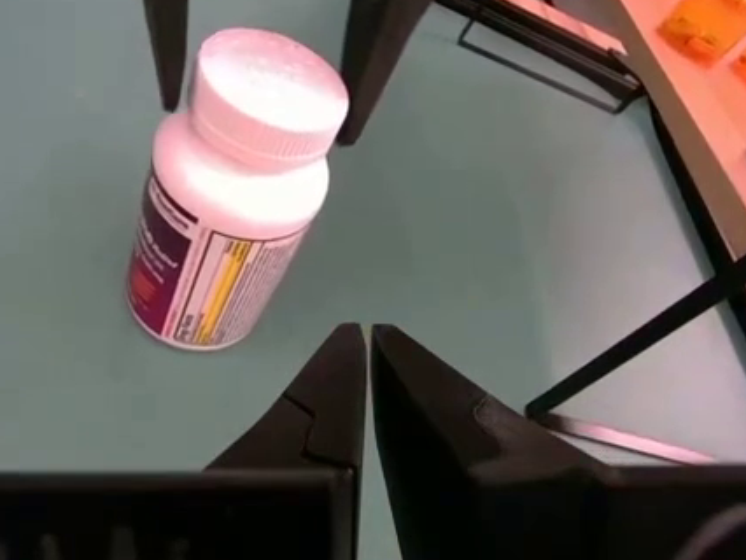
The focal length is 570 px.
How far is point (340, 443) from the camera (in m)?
0.06
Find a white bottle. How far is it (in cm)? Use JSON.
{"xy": [235, 189], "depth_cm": 18.3}
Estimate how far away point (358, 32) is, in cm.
19.8
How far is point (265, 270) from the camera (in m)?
0.21
